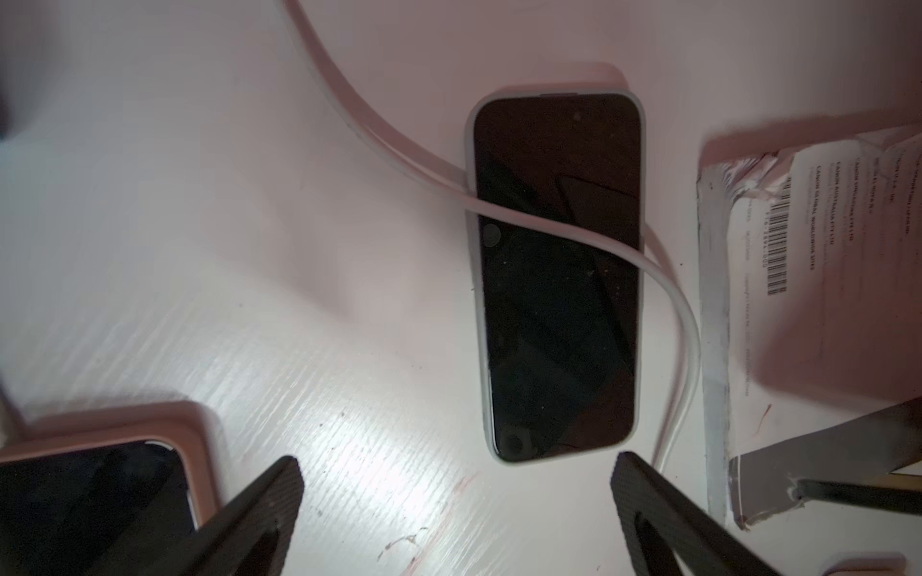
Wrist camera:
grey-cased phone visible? Yes
